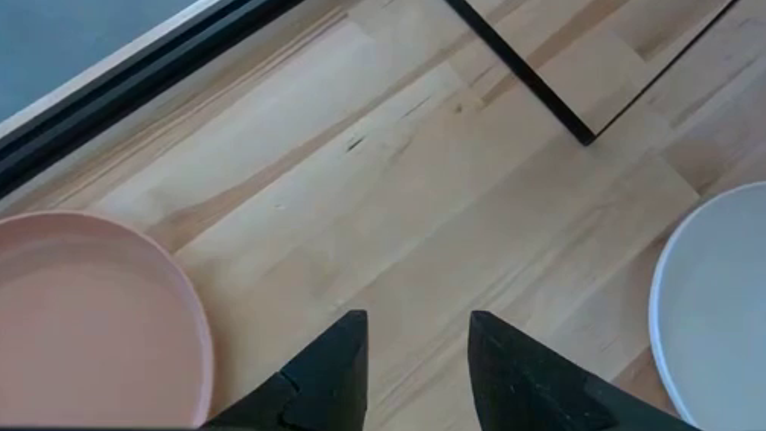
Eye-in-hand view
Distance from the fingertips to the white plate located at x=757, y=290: 29.9 cm.
